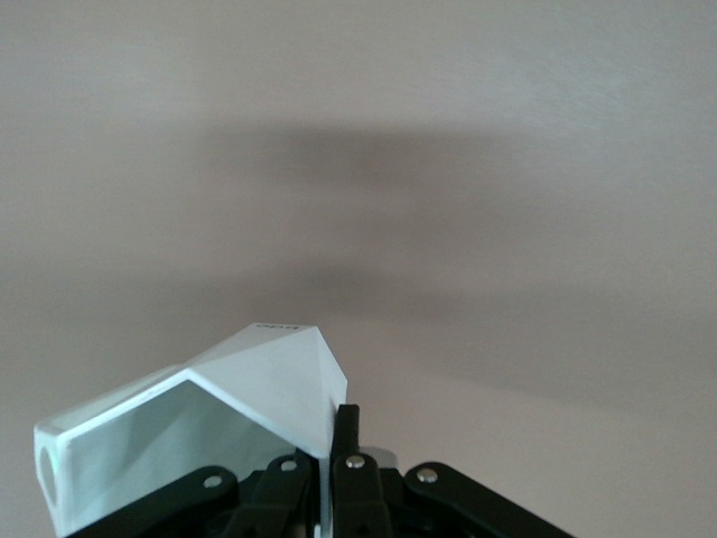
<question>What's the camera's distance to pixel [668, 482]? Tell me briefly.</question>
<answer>The depth of pixel [668, 482] is 28.3 cm.</answer>
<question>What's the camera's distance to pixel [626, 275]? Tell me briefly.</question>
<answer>The depth of pixel [626, 275] is 25.1 cm.</answer>
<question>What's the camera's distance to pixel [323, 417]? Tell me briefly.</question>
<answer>The depth of pixel [323, 417] is 14.4 cm.</answer>
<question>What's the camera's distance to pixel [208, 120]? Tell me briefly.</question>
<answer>The depth of pixel [208, 120] is 28.0 cm.</answer>
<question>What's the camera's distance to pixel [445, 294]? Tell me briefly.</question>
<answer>The depth of pixel [445, 294] is 28.0 cm.</answer>
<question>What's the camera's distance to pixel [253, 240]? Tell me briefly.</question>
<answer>The depth of pixel [253, 240] is 29.9 cm.</answer>
